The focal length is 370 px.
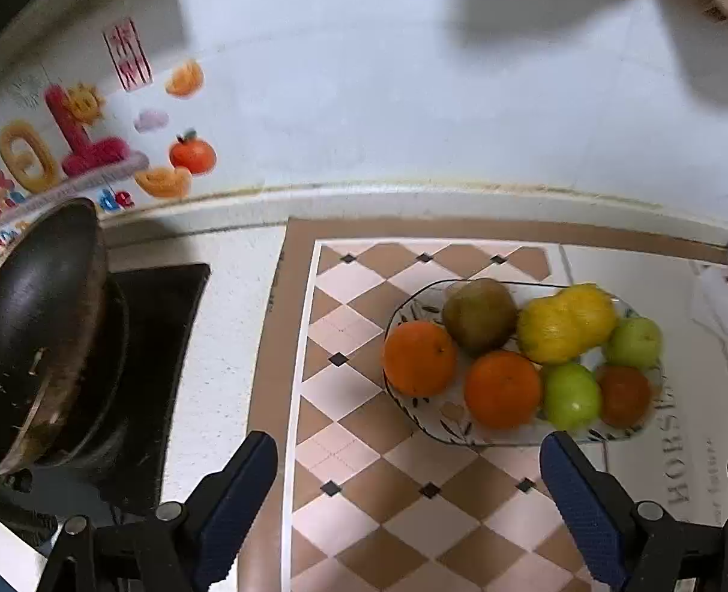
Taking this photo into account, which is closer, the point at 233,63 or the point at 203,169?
the point at 233,63

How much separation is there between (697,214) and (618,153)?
199 mm

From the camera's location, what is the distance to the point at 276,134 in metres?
0.359

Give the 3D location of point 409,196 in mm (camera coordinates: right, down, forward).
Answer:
(49, -114, 410)

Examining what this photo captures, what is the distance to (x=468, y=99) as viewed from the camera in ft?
1.019

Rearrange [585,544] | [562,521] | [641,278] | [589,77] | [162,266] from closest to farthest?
[585,544] < [562,521] < [589,77] < [641,278] < [162,266]

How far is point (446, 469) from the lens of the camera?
279 mm

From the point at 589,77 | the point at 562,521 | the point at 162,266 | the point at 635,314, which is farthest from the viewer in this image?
the point at 162,266

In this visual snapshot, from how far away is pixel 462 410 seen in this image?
0.299 m

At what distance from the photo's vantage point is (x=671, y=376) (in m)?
0.291

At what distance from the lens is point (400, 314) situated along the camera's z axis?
0.335m

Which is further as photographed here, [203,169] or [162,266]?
[162,266]

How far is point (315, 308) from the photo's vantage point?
0.379 metres

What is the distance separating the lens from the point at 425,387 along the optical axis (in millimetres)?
274

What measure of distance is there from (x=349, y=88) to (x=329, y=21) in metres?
0.074

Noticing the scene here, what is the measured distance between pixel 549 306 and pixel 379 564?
0.821ft

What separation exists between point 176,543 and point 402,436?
25.8cm

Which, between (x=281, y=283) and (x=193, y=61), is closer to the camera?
(x=193, y=61)

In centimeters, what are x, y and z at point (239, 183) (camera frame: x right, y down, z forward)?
(-15.3, -13.8, 41.9)

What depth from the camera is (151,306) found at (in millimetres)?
403

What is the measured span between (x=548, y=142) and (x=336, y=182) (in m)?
0.242

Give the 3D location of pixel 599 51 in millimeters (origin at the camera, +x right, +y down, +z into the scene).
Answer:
(203, -234, 232)

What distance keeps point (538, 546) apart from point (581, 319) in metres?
0.202
